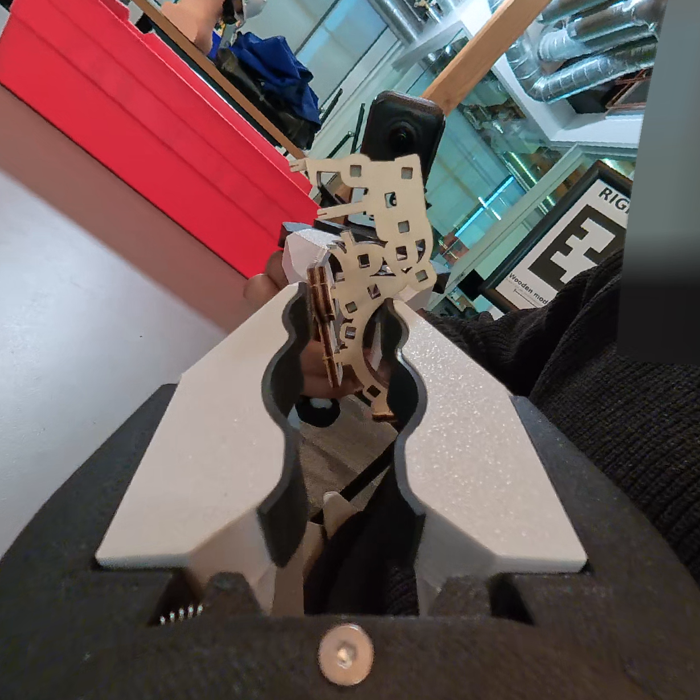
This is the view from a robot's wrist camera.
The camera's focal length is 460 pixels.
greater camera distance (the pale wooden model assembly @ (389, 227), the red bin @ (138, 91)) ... red bin
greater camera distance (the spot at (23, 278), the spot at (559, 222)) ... spot at (559, 222)
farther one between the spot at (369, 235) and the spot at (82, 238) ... spot at (82, 238)
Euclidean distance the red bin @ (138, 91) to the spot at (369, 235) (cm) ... 29
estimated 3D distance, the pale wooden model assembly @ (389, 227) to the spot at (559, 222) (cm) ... 81
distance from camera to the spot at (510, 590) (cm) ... 6
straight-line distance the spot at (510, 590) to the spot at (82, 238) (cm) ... 31
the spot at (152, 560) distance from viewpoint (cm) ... 6
